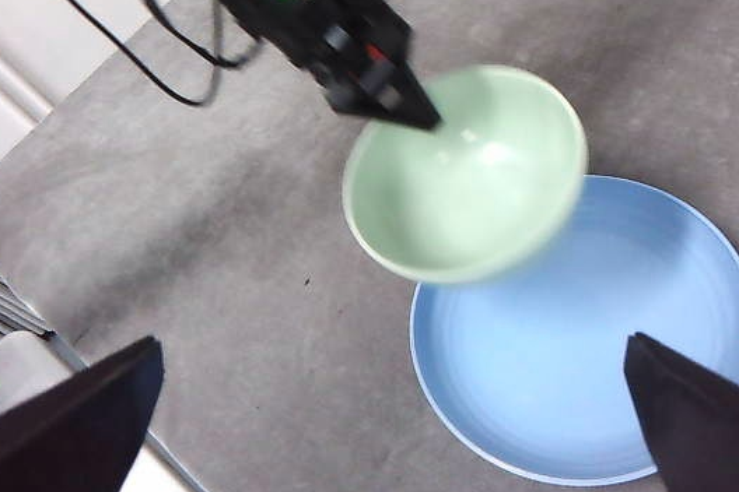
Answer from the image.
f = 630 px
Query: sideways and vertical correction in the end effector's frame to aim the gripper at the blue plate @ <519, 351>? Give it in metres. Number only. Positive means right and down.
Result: 0.079, 0.157
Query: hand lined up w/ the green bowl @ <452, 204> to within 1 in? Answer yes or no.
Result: no
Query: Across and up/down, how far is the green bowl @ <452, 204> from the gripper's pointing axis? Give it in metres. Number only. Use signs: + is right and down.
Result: 0.037, 0.072
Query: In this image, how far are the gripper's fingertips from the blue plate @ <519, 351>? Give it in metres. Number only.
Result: 0.289
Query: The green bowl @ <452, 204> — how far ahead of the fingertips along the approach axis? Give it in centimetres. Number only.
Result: 26.5
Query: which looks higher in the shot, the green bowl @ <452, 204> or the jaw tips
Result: the green bowl @ <452, 204>
